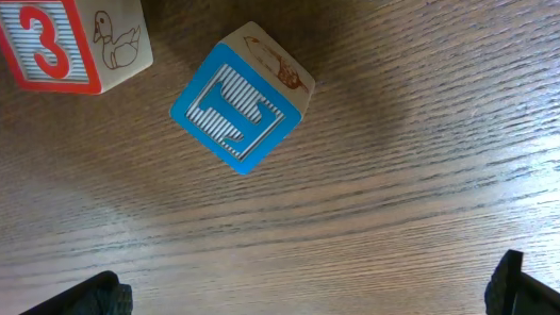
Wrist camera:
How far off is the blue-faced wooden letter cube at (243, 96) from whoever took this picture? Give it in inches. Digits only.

3.8

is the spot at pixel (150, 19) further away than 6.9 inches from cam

No.

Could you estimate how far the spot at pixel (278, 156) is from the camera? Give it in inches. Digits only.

5.5

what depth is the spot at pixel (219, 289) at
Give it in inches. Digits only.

7.7

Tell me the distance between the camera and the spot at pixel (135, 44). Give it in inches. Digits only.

4.6

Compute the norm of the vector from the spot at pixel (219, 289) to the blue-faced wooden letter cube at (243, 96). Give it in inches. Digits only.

5.4

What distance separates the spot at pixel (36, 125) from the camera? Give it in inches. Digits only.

6.3

